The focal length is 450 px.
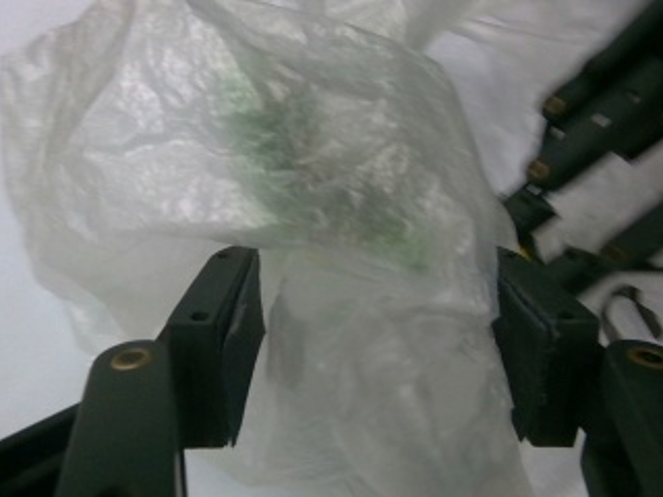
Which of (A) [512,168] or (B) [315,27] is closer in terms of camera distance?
(B) [315,27]

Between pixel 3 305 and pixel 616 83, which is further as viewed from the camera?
pixel 3 305

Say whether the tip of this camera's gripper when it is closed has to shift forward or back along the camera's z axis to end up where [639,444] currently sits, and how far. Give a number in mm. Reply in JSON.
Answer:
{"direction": "back", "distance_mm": 56}

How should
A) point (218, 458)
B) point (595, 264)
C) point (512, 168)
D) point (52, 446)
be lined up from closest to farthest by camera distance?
point (52, 446) → point (595, 264) → point (218, 458) → point (512, 168)

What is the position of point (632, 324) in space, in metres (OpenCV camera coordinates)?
(0.138, 0.035, 0.208)

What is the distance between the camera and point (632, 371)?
0.066m

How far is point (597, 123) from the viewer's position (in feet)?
0.497

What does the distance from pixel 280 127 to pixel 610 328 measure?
172mm

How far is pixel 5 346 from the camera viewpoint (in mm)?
186

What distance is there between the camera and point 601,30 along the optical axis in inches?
11.75

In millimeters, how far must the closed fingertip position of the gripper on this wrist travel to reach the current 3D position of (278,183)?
57

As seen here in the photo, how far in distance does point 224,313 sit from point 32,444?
3.3 cm

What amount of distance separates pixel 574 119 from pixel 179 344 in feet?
0.499

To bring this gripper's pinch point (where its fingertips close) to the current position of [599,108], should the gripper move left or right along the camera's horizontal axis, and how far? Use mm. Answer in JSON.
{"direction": "right", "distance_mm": 84}

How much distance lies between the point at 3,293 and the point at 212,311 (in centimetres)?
17.4

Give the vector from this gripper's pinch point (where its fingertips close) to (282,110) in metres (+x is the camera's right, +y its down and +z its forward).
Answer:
(-0.024, -0.058, 0.049)

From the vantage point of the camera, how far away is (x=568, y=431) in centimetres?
7.9

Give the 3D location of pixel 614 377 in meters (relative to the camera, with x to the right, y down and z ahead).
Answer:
(0.042, 0.019, 0.067)

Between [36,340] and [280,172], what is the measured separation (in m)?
0.131

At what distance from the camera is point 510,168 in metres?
0.246

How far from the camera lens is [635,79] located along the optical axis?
5.92 inches

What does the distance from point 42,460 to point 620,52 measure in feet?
0.624

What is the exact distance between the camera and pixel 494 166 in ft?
0.806

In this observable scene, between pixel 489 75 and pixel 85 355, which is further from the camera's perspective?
pixel 489 75

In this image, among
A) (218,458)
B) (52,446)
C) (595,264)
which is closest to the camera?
(52,446)

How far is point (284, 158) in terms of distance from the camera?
0.520 ft

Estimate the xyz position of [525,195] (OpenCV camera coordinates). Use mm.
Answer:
(69, -19, 163)
